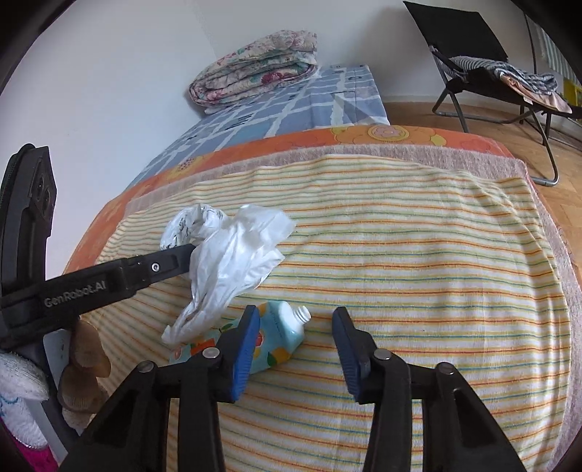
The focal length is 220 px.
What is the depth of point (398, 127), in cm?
27.4
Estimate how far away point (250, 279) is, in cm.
13.1
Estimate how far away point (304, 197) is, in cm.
19.4
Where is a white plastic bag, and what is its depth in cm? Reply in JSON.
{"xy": [231, 263], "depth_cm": 11.6}
